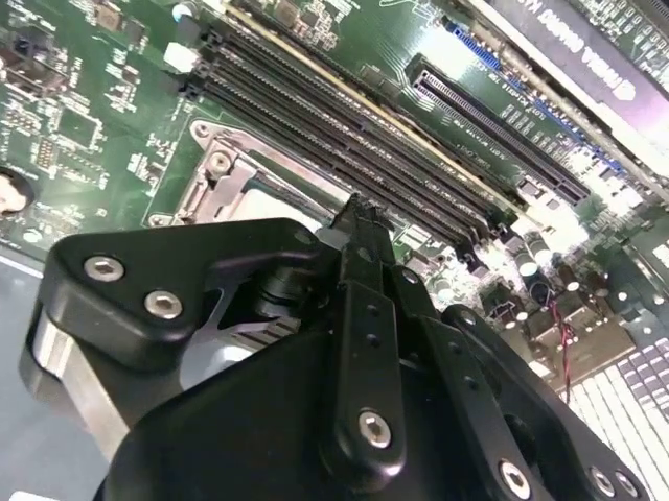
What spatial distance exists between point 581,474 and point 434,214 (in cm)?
12.8

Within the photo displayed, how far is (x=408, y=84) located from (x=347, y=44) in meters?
0.027

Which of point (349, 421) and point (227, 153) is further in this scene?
point (227, 153)

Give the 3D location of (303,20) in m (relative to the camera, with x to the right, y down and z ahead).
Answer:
(-0.010, -0.080, 0.145)

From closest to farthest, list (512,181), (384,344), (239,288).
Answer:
1. (384,344)
2. (239,288)
3. (512,181)

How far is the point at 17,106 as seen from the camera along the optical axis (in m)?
0.169

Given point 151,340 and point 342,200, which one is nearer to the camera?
point 151,340

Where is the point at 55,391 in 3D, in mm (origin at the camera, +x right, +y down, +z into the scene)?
(-51, 27, 76)

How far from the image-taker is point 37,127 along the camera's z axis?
0.174m

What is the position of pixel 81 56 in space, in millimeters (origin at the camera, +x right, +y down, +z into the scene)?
(-95, -73, 156)

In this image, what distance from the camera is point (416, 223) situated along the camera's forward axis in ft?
0.627

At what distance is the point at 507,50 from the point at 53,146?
18.4 centimetres

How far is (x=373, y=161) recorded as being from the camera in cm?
17.3

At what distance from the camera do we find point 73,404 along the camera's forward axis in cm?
7.5

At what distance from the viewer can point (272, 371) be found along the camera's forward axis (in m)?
0.073

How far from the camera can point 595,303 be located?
0.209 metres

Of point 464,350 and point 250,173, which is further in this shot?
point 250,173

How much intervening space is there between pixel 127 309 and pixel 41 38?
0.145 meters

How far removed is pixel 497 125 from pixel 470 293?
9.7cm

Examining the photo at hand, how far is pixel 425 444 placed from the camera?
0.072m

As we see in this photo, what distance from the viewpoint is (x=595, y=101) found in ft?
0.294

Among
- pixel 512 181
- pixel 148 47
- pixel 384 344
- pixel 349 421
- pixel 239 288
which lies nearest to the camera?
pixel 349 421

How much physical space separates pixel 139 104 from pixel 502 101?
0.143m
